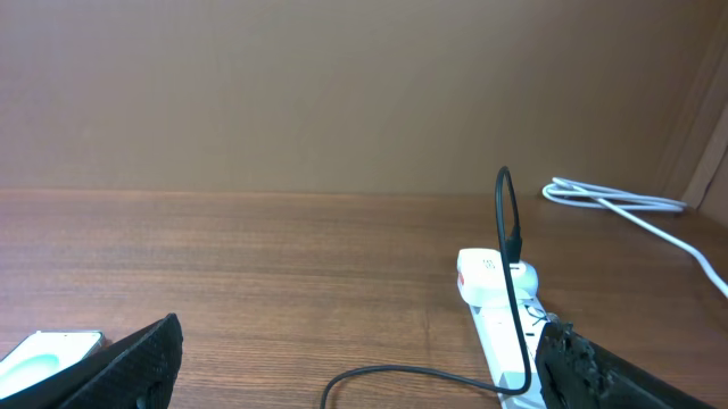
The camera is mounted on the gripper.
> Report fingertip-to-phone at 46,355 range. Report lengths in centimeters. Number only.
35.6
